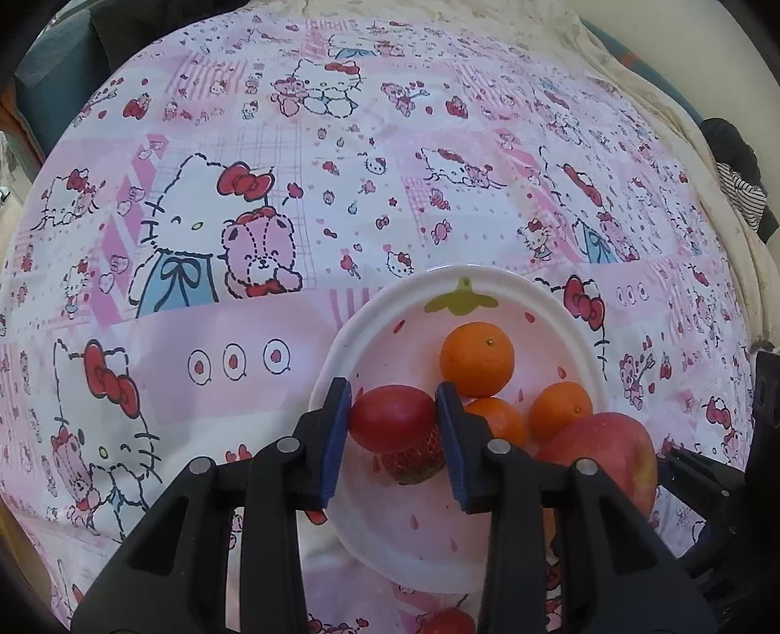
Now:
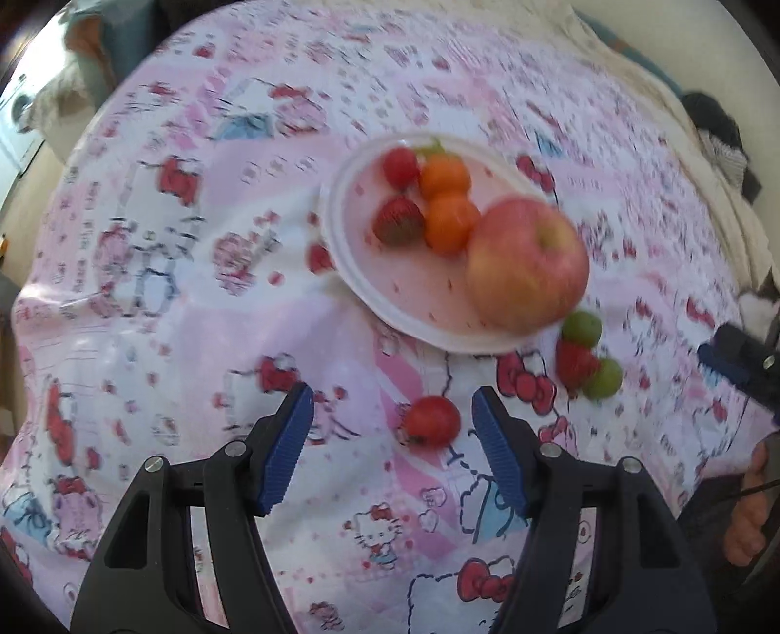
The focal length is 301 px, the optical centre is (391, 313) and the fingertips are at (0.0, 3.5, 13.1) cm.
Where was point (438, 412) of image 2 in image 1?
[455, 630]
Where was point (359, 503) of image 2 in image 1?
out of view
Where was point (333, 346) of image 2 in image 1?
[351, 592]
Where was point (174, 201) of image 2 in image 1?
[116, 409]
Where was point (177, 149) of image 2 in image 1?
[96, 325]
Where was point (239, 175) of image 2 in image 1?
[187, 370]
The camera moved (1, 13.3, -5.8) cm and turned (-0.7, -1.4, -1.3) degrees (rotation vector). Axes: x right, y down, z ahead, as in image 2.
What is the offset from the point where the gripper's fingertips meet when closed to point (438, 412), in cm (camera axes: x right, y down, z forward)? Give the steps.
Same point in image 1: (455, 630)
Lens distortion: too large to triangulate
Depth ≈ 15.7 cm
Right of the camera ≈ 2.6 cm
Down from the camera ≈ 5.4 cm
From the fingertips = (right, down, depth) - fingertips = (2.6, 5.4, 15.7) - (0.0, 3.5, 13.1) = (2.6, 1.9, 2.6) cm
Is that point where the fingertips would close? no
